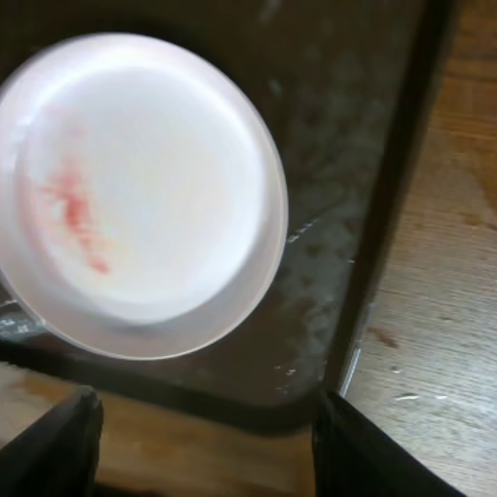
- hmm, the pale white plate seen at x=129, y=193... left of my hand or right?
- left
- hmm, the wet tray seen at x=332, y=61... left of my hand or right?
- right
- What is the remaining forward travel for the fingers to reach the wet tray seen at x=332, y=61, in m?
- 0.183 meters
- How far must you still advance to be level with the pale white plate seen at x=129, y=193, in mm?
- 195 millimeters
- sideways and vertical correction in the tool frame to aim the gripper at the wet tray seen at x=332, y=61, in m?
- 0.067 meters to the right, then 0.062 meters up
